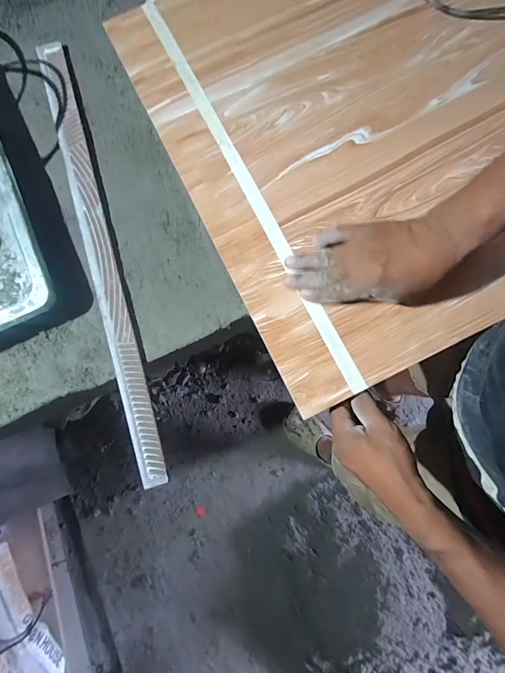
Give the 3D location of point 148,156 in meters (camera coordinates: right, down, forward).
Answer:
(-0.137, -0.237, 0.441)

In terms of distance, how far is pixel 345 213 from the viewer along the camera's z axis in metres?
0.41

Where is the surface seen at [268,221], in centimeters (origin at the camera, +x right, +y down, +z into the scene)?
(1.9, -13.9, 40.6)

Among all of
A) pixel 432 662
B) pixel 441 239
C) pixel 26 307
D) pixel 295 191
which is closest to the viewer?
pixel 441 239

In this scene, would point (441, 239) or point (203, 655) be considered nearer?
point (441, 239)

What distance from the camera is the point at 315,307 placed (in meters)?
0.38

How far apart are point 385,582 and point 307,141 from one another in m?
1.13

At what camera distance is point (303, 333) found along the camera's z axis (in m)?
0.38

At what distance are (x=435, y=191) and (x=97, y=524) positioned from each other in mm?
1381

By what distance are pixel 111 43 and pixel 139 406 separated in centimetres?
49.5

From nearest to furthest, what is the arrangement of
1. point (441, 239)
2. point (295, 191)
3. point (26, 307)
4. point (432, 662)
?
point (441, 239)
point (26, 307)
point (295, 191)
point (432, 662)

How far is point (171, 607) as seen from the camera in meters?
1.13

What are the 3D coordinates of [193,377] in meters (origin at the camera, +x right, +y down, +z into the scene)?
(-0.225, 0.157, 1.277)

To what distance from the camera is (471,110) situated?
42.7 centimetres

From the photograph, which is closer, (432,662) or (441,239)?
(441,239)

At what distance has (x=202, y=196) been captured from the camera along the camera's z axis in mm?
416

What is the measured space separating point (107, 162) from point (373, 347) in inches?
16.27

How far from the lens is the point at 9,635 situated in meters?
1.01

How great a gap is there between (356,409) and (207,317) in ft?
0.66

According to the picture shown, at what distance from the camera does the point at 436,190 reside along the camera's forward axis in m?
0.41

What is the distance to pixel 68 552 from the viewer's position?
3.895ft

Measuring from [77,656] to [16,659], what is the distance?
0.21m

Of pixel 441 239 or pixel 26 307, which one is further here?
pixel 26 307
